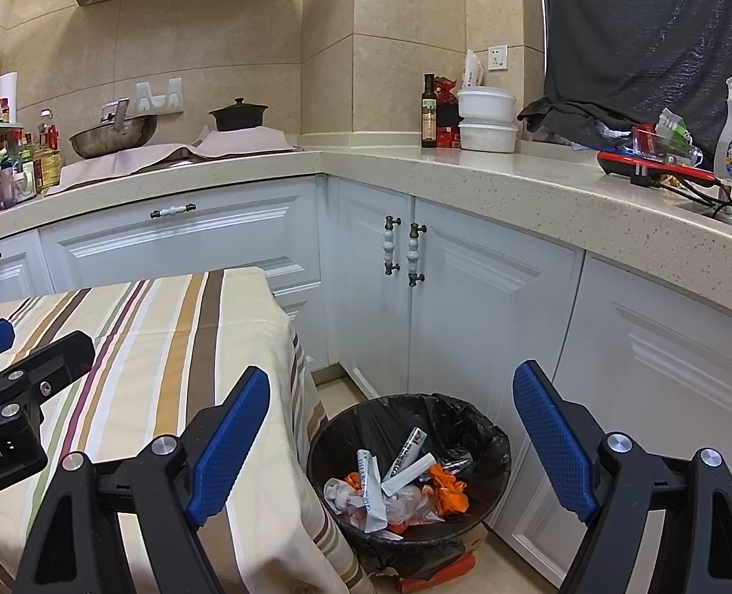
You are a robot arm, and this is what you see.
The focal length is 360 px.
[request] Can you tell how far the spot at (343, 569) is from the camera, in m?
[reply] 0.312
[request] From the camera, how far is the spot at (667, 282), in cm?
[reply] 26.4
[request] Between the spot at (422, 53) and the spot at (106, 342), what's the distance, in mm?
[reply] 1155
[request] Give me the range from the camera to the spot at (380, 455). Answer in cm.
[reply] 52.9
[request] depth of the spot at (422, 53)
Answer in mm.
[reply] 968
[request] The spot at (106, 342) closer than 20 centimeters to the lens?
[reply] No.
